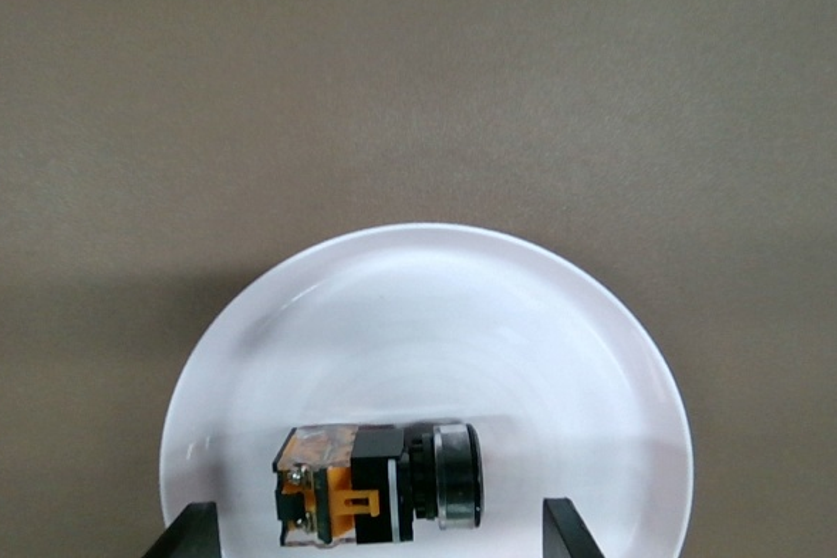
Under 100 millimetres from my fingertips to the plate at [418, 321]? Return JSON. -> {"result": true}
